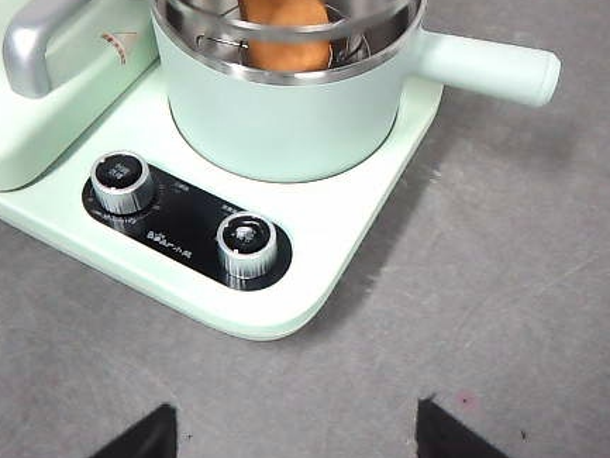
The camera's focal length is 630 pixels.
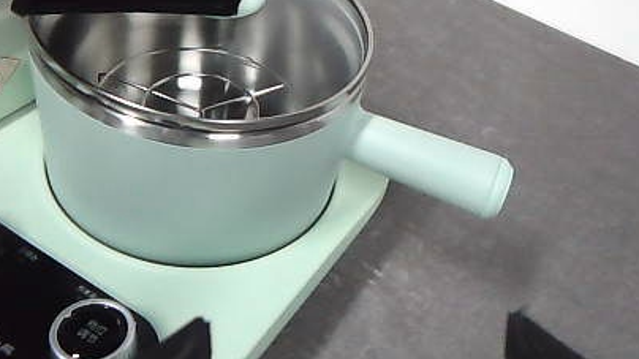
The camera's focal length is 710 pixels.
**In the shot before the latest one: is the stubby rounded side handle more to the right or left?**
right

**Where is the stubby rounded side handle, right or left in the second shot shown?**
right

